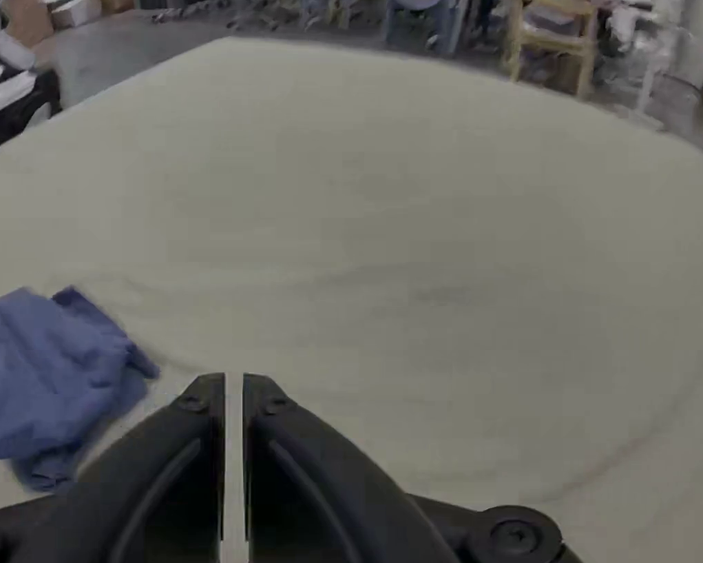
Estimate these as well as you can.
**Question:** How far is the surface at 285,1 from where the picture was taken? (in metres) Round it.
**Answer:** 3.31 metres

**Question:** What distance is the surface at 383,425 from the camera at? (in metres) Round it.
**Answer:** 0.34 metres

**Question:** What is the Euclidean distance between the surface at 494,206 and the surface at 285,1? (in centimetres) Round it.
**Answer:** 394 centimetres

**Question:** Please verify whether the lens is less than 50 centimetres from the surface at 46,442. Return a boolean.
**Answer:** True

